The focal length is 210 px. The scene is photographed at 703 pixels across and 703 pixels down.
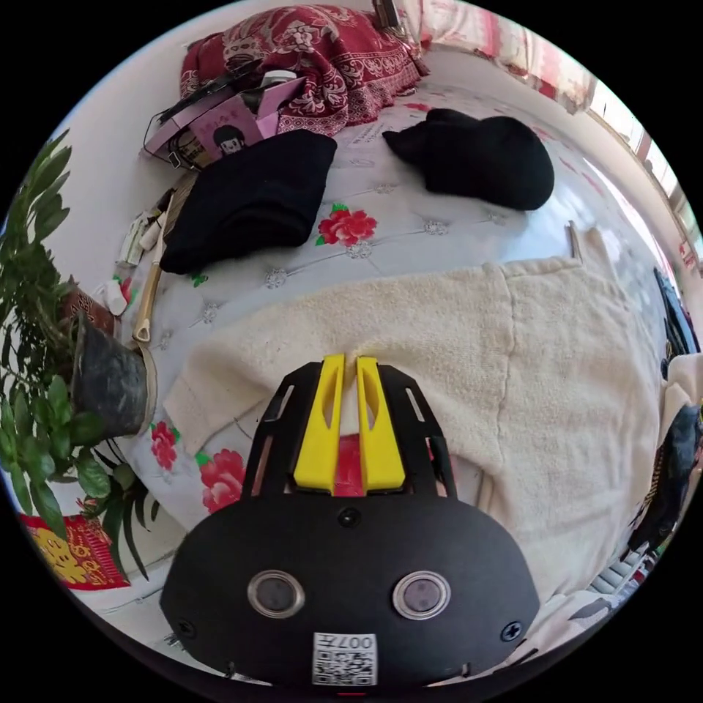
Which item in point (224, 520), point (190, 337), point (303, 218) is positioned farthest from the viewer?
point (190, 337)

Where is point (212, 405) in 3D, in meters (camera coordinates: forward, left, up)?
(0.221, 0.179, -0.062)

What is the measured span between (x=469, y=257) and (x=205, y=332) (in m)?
0.388

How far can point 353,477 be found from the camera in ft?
0.648

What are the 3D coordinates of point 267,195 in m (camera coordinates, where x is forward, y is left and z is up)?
(0.184, 0.100, 0.188)

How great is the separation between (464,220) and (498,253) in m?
0.073

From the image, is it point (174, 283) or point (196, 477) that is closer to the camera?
point (196, 477)

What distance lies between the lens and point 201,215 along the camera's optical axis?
0.205m

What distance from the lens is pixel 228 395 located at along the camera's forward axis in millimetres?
217

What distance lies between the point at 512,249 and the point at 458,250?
99 mm

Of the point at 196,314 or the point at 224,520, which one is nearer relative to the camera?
the point at 224,520

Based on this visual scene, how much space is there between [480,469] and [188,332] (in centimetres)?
44.1

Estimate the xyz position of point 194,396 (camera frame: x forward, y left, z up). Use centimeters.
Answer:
(22.3, 21.2, -5.3)

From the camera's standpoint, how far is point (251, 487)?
0.185ft

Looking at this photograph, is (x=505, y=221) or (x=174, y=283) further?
(x=174, y=283)

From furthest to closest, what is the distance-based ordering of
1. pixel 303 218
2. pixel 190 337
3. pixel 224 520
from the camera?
pixel 190 337, pixel 303 218, pixel 224 520

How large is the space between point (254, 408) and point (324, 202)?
0.322 metres

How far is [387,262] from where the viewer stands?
240mm

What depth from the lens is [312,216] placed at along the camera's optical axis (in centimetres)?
22.2

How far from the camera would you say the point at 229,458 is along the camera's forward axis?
21.9 centimetres

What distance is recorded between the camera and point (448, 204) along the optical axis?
25.2 cm

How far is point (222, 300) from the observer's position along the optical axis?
26.2 cm

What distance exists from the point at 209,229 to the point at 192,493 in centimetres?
38.6
